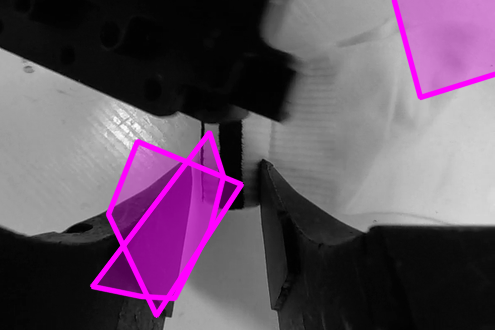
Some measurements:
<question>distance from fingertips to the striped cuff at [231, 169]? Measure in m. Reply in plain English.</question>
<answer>Around 0.004 metres to the striped cuff at [231, 169].</answer>
